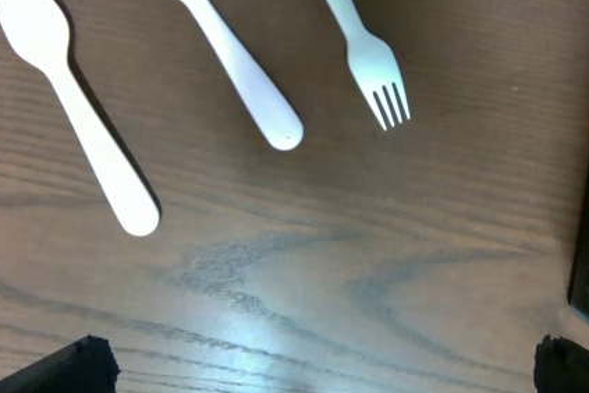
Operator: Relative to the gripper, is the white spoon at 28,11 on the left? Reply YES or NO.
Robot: YES.
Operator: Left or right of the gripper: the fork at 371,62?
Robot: Right, judging by the image.
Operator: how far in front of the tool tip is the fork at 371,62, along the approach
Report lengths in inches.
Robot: About 7.8 in along the axis.
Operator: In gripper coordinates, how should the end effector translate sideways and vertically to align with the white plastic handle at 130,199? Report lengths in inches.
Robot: Shift 4.4 in left and 1.6 in down.
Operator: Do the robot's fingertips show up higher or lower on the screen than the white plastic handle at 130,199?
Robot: The robot's fingertips are lower in the photo.
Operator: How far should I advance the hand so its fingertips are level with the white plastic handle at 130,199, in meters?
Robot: 0.165 m along the approach axis.
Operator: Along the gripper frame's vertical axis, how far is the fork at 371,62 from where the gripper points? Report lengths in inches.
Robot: You'd move 1.2 in up.
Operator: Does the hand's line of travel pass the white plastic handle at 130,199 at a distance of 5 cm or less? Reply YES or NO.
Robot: NO.
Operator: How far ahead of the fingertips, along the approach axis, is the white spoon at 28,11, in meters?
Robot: 0.205 m.
